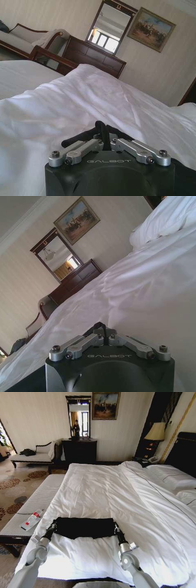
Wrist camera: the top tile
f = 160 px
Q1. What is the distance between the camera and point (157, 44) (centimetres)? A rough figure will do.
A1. approximately 338 cm

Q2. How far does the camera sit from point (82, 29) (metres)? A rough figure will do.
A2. approximately 3.34 m

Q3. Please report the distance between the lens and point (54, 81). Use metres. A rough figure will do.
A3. approximately 0.52 m

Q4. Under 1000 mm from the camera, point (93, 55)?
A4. no

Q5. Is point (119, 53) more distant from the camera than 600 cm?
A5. no

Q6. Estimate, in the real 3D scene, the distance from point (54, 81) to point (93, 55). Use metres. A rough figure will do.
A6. approximately 2.61 m

